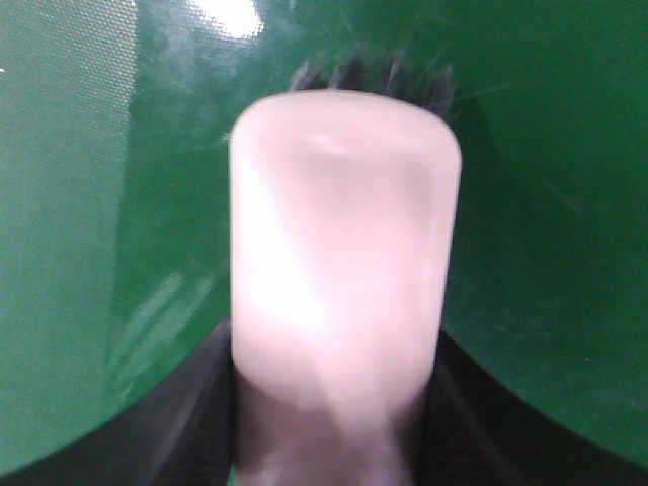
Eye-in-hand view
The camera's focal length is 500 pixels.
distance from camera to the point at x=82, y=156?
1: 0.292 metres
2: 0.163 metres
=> 2
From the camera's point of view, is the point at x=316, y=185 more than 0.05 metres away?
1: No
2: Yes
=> 2
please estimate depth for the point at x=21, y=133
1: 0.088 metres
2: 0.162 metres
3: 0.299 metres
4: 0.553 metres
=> 2
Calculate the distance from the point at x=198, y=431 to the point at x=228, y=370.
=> 0.019 metres
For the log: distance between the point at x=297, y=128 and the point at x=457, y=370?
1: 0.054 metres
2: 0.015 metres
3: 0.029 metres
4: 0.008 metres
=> 1
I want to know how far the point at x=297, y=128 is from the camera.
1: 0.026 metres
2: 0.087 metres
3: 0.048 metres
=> 2
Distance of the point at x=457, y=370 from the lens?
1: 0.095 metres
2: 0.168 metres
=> 1
